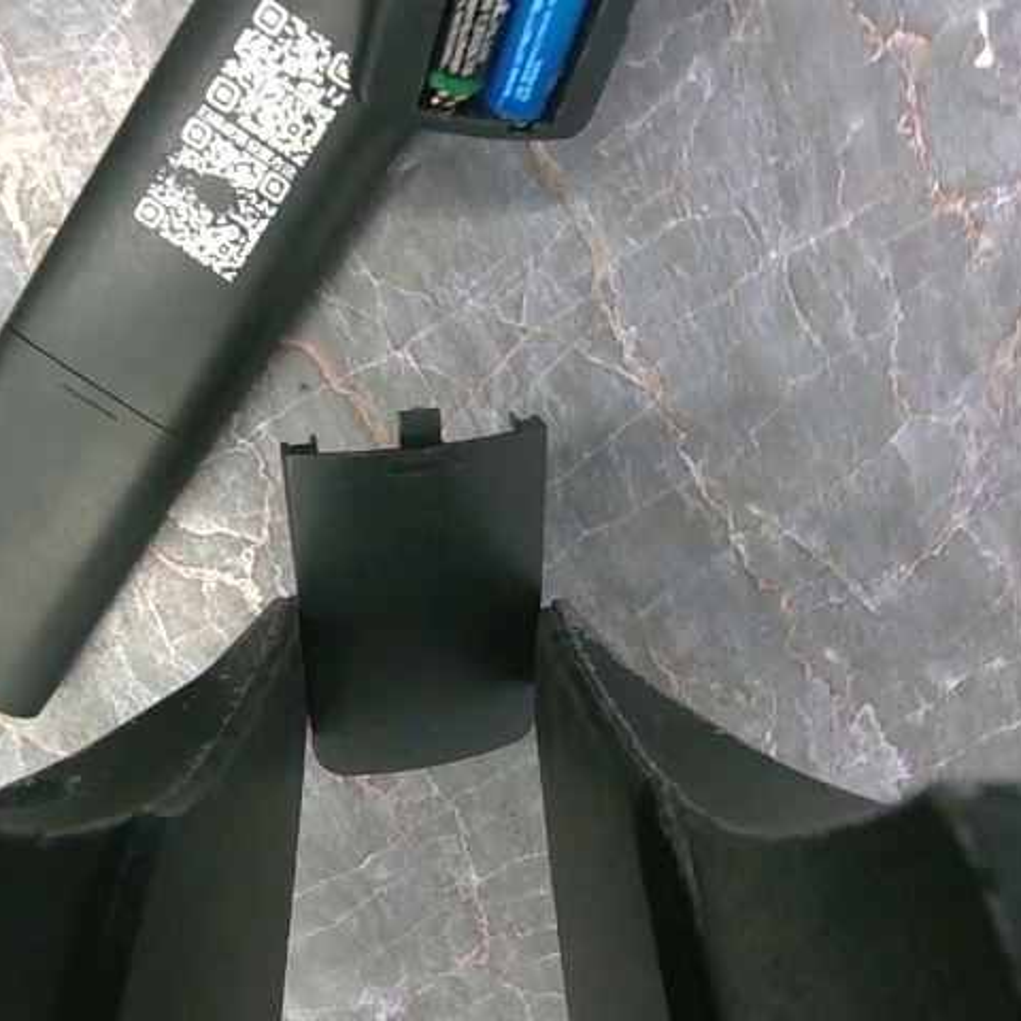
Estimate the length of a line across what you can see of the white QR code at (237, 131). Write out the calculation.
True size ≈ 1.8 cm
Opposite edges: (199, 108), (297, 169)
Size in pixels = √((297 - 199)² + (169 - 108)²) = 115 px
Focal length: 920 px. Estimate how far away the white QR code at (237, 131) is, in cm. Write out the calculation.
Depth = focal length · true size / size in pixels = 920 · 1.8 / 115 = 14.4 cm
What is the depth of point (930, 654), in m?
0.19
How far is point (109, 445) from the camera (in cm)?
15.6
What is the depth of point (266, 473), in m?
0.17
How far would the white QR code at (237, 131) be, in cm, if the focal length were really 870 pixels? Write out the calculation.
Depth = focal length · true size / size in pixels = 870 · 1.8 / 115 = 13.6 cm
